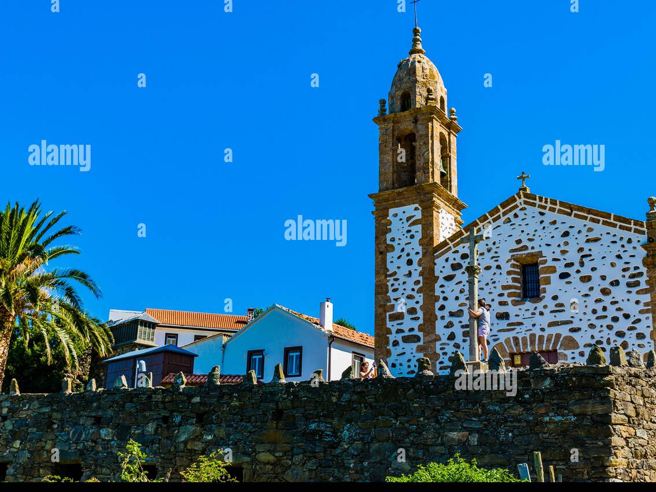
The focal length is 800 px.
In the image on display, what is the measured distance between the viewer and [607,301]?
63.8 ft

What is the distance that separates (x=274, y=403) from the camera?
14.9 meters

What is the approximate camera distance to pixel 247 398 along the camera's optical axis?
1520cm

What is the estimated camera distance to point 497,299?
68.5ft

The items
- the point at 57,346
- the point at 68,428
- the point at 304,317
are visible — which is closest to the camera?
the point at 68,428

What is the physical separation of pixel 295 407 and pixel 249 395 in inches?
40.6

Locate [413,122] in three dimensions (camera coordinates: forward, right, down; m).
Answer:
(23.55, 2.52, -3.61)

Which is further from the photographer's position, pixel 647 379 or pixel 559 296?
pixel 559 296

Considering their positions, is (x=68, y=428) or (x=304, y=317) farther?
(x=304, y=317)

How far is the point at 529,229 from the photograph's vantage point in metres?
21.0

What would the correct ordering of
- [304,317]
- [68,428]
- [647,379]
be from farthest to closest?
[304,317] > [68,428] > [647,379]

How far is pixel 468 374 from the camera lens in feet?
44.0

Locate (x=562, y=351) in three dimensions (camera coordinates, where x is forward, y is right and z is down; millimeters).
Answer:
(19681, 5754, 2588)

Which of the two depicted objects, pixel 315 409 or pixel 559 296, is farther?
pixel 559 296

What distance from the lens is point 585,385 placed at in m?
12.6

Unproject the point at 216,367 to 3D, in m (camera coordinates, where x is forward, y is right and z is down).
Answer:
(15.95, -2.24, 2.42)

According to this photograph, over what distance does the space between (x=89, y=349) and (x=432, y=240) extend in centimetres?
2389

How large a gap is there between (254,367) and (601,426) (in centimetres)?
1972

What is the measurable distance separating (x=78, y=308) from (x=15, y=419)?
4987 millimetres

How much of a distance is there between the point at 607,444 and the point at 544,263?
8.86 metres

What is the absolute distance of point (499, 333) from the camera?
67.4ft

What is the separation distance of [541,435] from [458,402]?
1439 mm

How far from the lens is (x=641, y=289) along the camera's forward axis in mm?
19168
